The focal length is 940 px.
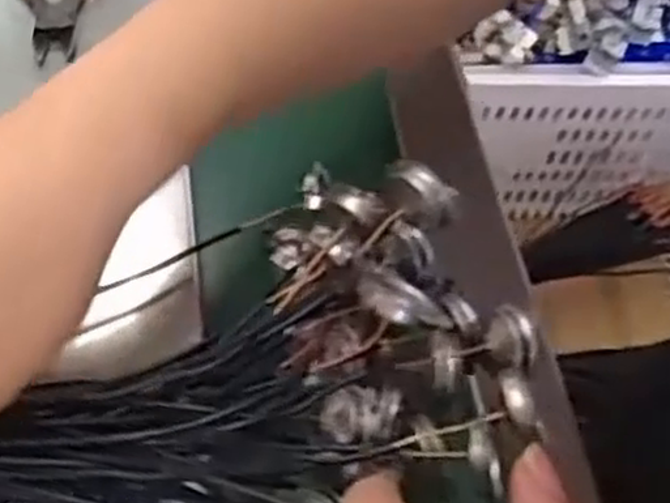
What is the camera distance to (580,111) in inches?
46.51

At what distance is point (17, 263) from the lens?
0.27 metres

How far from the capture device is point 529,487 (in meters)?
0.27

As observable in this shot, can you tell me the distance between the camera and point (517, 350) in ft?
1.08

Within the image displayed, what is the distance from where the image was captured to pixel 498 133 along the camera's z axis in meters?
1.21
